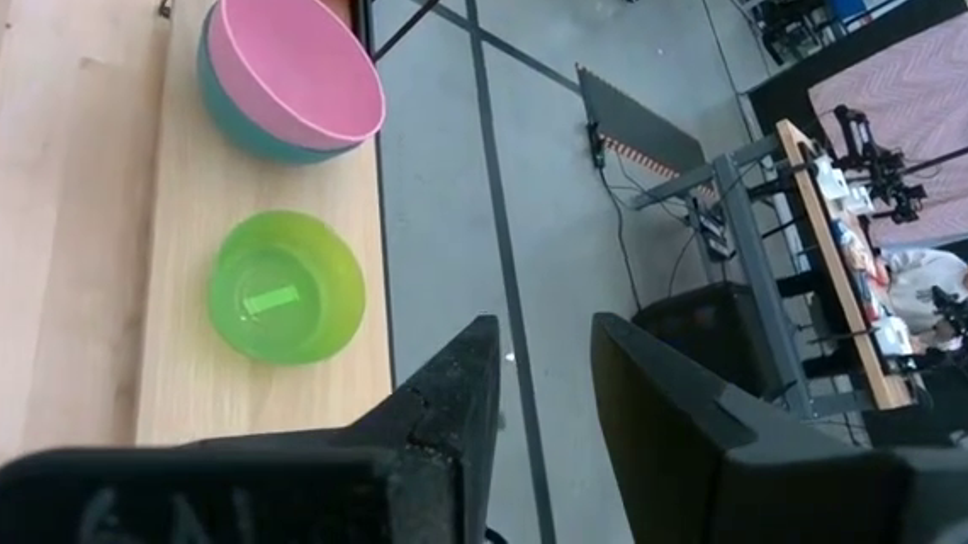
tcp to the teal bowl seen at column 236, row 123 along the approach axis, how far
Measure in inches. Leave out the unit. 12.7
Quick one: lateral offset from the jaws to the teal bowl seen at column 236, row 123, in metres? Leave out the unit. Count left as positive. 0.203
